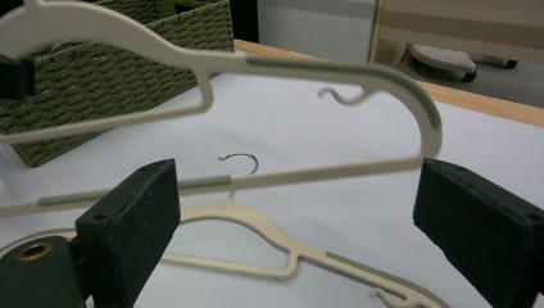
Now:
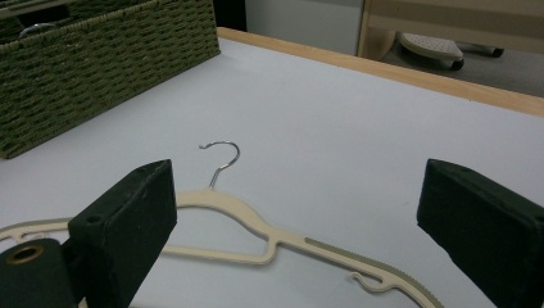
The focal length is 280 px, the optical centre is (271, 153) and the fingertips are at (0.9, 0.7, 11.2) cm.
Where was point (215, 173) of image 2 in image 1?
[234, 185]
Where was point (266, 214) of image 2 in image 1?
[286, 227]
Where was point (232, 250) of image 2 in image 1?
[254, 263]
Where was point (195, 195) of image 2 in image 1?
[215, 206]
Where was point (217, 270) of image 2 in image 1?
[239, 282]
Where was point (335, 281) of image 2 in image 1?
[357, 297]
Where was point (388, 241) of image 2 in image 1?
[410, 258]
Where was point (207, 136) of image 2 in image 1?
[225, 149]
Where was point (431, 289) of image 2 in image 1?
out of view
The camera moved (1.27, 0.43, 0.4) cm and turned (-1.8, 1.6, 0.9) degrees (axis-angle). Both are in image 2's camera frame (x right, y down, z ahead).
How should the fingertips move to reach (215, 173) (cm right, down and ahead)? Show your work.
In image 1: (234, 185)
Lens distortion: small
Without the rotation = (234, 185) rotated by (1.8, -1.6, -0.9) degrees = (227, 177)
Shift in x = 227 - 215 = 12 px
Pixels from centre = 227 - 271 = -44 px
Depth = (focal length × move right - pixels from centre × move ahead) / shift = (280 × 1.27 - (-44) × 0.4) / 12 = (355.6 - (-17.6)) / 12 = 373.2 / 12 = 31.1 cm
Right of the camera = (x - centre x) × depth / focal length = (215 - 271) × 31.1 / 280 = -6.2 cm
Down from the camera = (y - centre y) × depth / focal length = (173 - 153) × 31.1 / 280 = 2.2 cm
Offset = (right, down, depth) - fingertips = (-6.2, 2.2, 31.1) - (0.9, 0.7, 11.2) = (-7.1, 1.5, 19.9) cm
Between the fingers? no
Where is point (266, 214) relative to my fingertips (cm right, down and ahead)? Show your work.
In image 1: (286, 227)
Lens distortion: small
Without the rotation = (286, 227) rotated by (1.8, -1.6, -0.9) degrees = (279, 217)
Shift in x = 279 - 266 = 13 px
Pixels from centre = 279 - 271 = 8 px
Depth = (focal length × move right - pixels from centre × move ahead) / shift = (280 × 1.27 - 8 × 0.4) / 13 = (355.6 - 3.2) / 13 = 352.4 / 13 = 27.1 cm
Right of the camera = (x - centre x) × depth / focal length = (266 - 271) × 27.1 / 280 = -0.5 cm
Down from the camera = (y - centre y) × depth / focal length = (214 - 153) × 27.1 / 280 = 5.9 cm
Offset = (right, down, depth) - fingertips = (-0.5, 5.9, 27.1) - (0.9, 0.7, 11.2) = (-1.4, 5.2, 15.9) cm
Between the fingers? no
